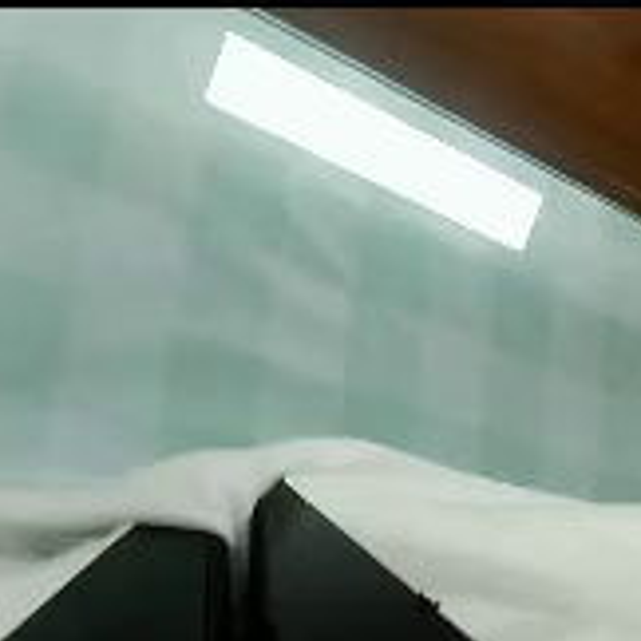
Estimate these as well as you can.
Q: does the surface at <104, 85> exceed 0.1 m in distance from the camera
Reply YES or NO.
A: YES
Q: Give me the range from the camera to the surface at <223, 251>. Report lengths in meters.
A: Approximately 0.357 m
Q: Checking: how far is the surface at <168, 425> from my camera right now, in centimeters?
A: Approximately 33.0 cm
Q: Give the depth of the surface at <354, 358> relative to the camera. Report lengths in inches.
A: Approximately 15.2 in
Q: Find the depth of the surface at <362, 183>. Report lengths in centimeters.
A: Approximately 40.5 cm
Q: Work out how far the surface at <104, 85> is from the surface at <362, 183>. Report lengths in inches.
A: Approximately 4.7 in
